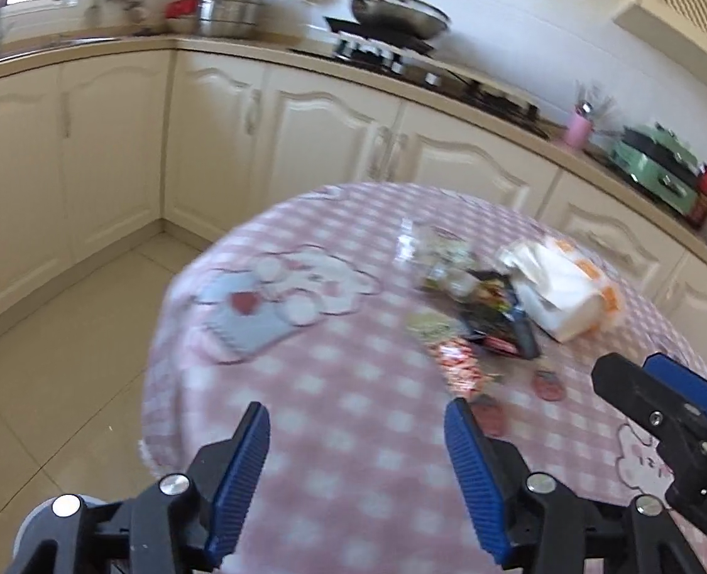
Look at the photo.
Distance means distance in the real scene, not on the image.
- pixel x=493, y=456 to pixel x=606, y=427 dist: 198 millimetres
- distance from pixel x=557, y=372 to pixel x=515, y=474: 205 millimetres
- farther-by pixel x=343, y=71 vs pixel x=493, y=456: 787 millimetres
- pixel x=557, y=372 depth value: 249 millimetres
- range to pixel x=31, y=321: 912 millimetres
- distance camera to pixel x=222, y=173: 1181 millimetres
